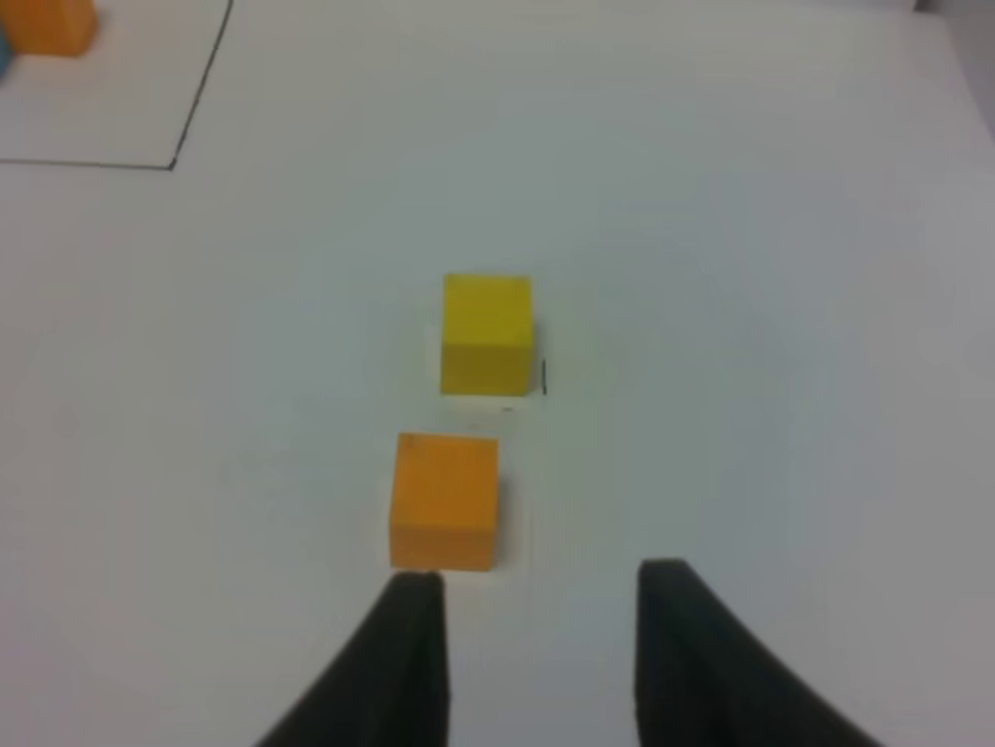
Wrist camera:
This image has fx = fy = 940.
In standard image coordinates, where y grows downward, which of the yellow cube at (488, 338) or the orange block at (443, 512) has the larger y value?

the orange block

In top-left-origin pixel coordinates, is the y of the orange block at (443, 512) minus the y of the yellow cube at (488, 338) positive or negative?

positive

